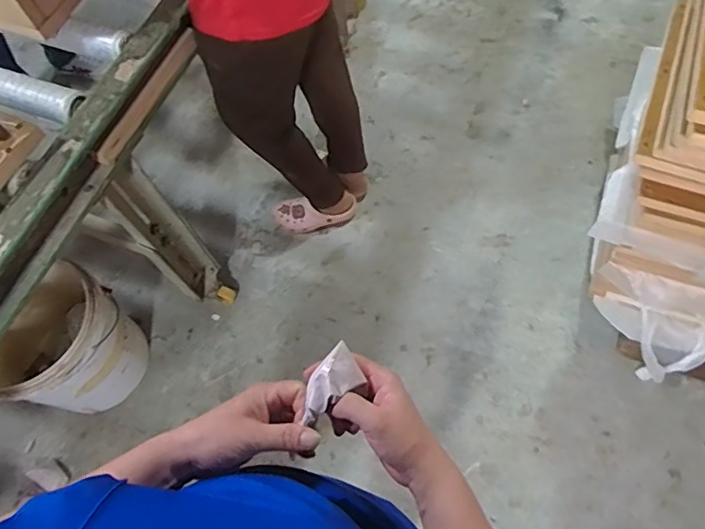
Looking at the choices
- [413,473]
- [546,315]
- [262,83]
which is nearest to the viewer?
[413,473]

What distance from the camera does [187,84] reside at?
183.4 centimetres

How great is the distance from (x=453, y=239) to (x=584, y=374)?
526mm

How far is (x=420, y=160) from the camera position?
1.720 m

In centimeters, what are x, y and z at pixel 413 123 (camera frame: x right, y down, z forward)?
(20.1, -46.1, 176.7)

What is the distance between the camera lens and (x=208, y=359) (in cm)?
145.6

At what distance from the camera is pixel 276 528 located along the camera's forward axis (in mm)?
316

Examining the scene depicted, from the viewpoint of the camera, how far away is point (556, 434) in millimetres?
1326

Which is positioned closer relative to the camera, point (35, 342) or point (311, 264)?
point (35, 342)

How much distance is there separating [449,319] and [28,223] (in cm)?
101.2

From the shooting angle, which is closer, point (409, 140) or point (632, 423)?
point (632, 423)

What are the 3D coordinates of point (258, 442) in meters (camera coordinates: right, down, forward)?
(-0.076, 0.143, 0.442)

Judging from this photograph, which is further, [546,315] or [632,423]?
[546,315]

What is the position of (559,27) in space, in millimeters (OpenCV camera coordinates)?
(748, -858, 1930)

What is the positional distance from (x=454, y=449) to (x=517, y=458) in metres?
0.153

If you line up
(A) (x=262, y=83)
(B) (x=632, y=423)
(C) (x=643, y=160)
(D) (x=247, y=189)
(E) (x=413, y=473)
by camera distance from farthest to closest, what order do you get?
(D) (x=247, y=189) → (B) (x=632, y=423) → (A) (x=262, y=83) → (C) (x=643, y=160) → (E) (x=413, y=473)

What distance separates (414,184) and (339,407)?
4.298 ft

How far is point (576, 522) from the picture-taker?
48.67 inches

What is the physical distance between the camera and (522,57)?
73.81 inches

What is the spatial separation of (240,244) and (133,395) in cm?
49.3

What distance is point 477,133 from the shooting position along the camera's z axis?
1763 mm

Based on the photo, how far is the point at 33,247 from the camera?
91.4 cm

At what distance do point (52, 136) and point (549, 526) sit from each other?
128.6 centimetres
